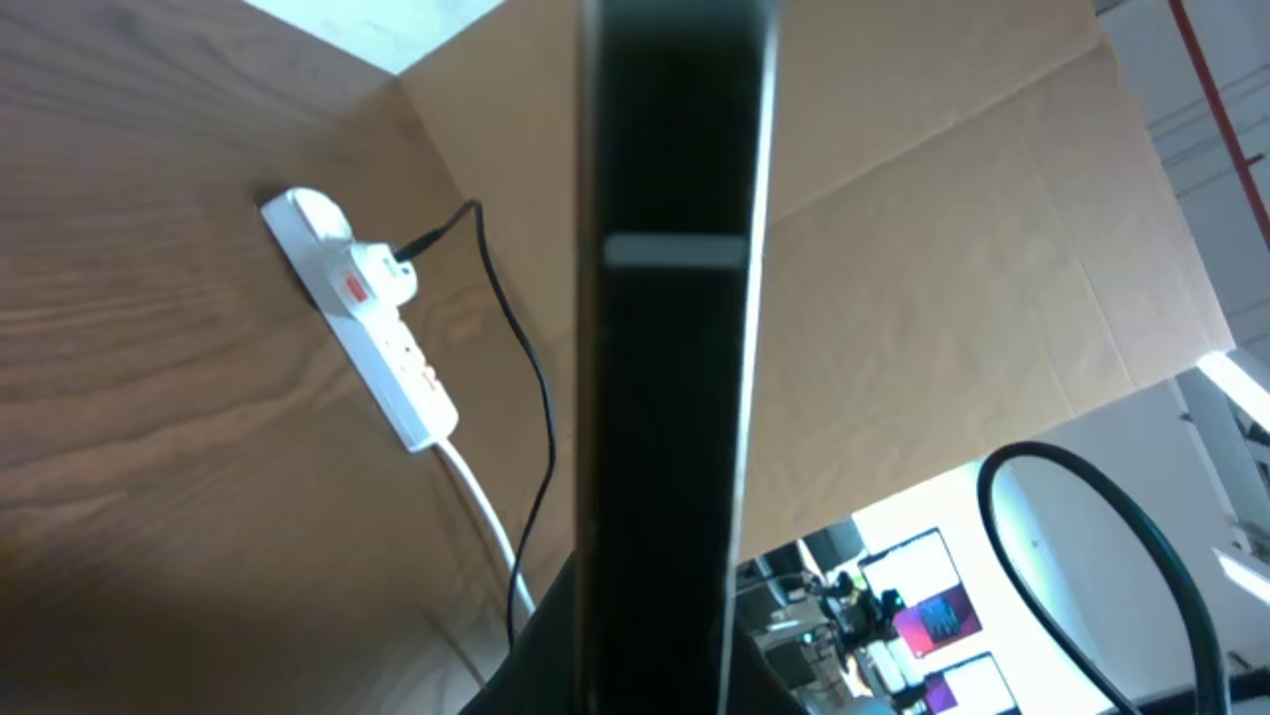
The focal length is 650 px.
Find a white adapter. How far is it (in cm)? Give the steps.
Position in the image: (360, 285)
Edge pixels: (303, 189), (453, 428)
Apparent span = sqrt((453 - 303)^2 + (428 - 189)^2) = 282 px
Physical span: about 20.3 cm
Depth = focal length * physical span / apparent span = 650 * 20.3 / 282 = 46.8 cm
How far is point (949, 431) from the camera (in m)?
0.84
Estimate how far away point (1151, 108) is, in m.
2.52
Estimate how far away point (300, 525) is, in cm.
35.0
